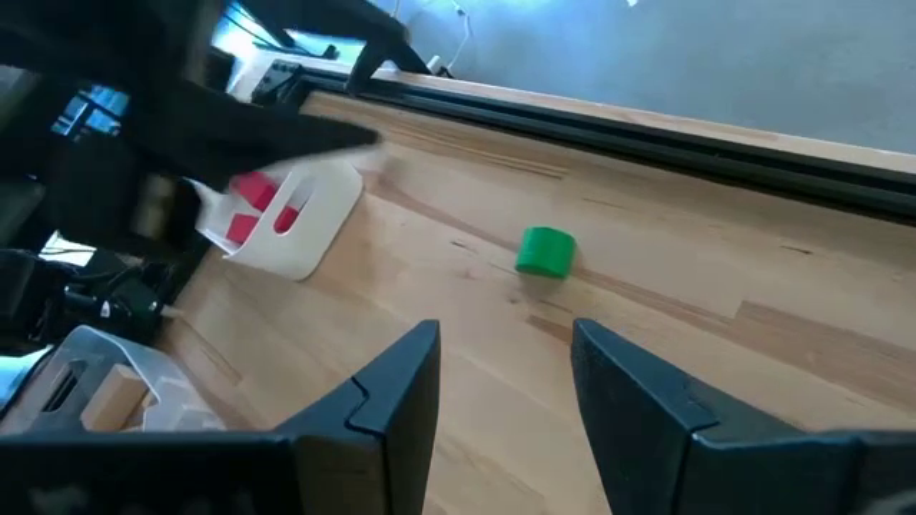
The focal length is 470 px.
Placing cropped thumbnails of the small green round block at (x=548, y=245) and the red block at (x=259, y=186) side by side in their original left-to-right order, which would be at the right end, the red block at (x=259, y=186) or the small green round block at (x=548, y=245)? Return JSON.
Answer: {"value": "the small green round block"}
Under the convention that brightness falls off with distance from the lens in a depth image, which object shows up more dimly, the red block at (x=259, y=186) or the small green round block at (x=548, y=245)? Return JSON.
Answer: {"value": "the red block"}
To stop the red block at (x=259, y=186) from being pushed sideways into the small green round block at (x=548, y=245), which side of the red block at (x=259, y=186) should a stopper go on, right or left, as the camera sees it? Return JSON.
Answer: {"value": "right"}
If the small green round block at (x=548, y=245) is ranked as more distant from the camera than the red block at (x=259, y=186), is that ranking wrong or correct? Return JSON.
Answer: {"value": "wrong"}
